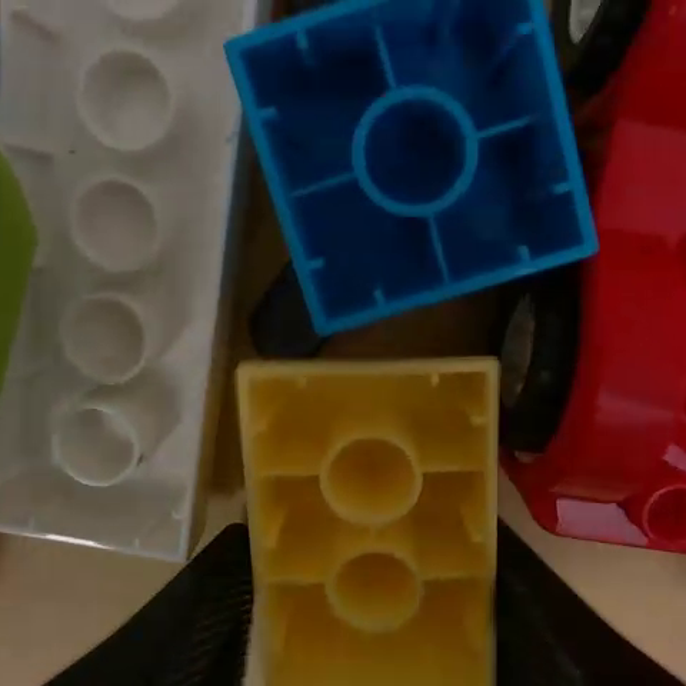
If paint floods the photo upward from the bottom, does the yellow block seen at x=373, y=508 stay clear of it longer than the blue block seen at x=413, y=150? No
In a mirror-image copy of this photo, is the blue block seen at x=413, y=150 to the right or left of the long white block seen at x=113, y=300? Left
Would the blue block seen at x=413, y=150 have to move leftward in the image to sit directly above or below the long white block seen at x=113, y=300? Yes
